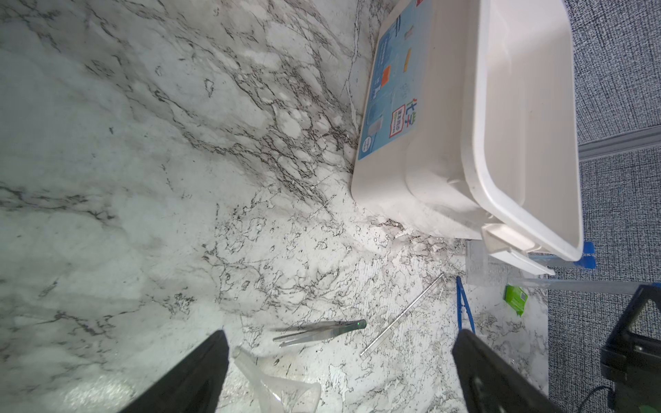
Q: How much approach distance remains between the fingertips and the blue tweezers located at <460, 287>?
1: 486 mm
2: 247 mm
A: 2
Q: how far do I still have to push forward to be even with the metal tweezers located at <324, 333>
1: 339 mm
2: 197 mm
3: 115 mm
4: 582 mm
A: 3
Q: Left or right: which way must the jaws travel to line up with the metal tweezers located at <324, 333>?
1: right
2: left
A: 2
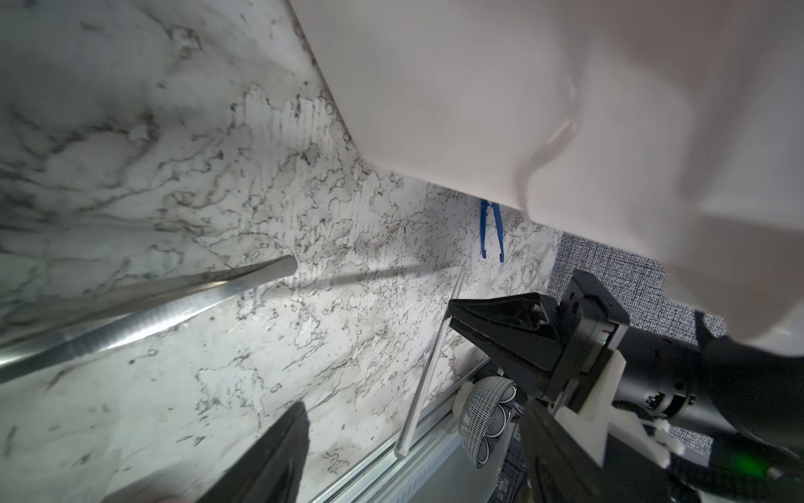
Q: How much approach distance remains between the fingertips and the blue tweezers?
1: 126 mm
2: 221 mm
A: 2
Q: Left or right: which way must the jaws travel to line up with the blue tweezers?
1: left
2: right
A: 2
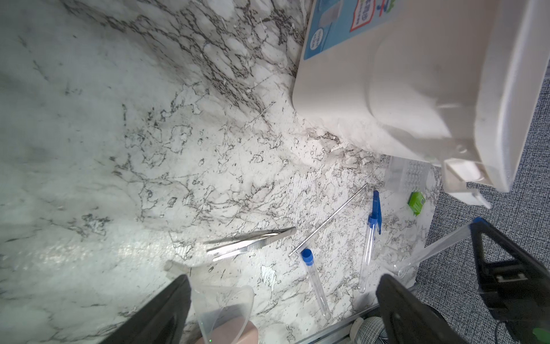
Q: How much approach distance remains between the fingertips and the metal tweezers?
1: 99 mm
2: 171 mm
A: 1
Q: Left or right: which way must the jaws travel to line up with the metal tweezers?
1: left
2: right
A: 1
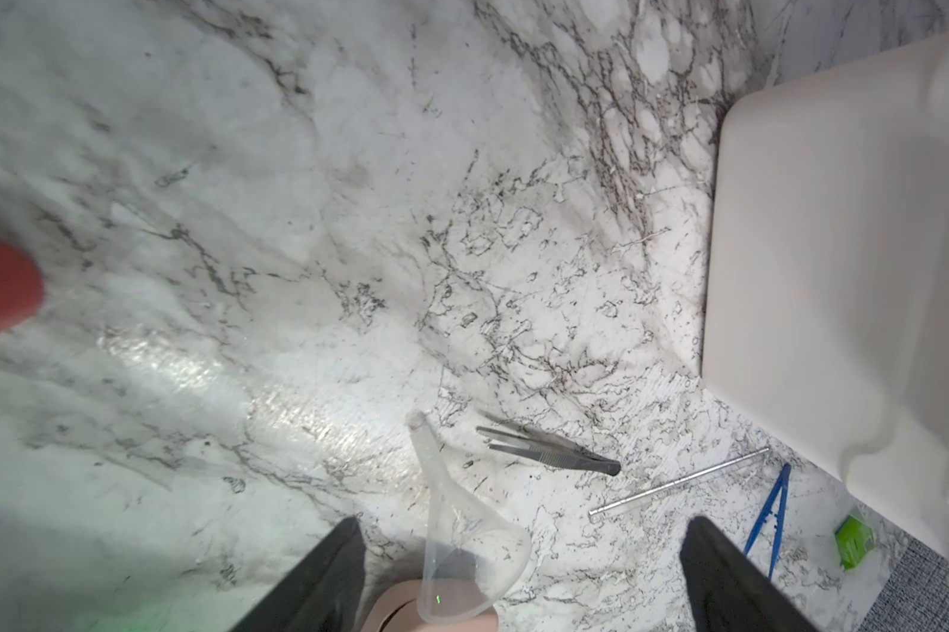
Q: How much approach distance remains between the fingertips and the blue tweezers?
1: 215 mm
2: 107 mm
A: 1
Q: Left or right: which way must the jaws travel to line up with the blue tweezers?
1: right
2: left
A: 1
